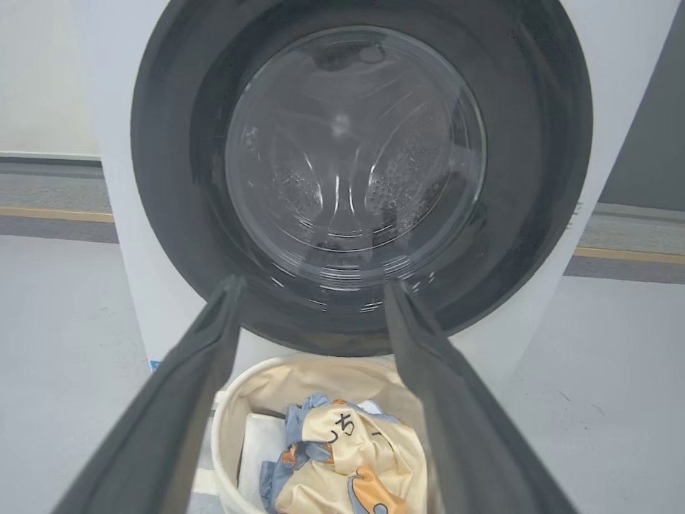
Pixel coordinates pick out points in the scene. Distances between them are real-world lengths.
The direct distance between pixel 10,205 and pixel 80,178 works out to 0.24 m.
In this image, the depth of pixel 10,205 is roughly 1.10 m.
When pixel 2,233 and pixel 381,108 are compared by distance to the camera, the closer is pixel 381,108.
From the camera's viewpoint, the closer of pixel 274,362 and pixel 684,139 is pixel 274,362.
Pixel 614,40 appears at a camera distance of 0.33 m.
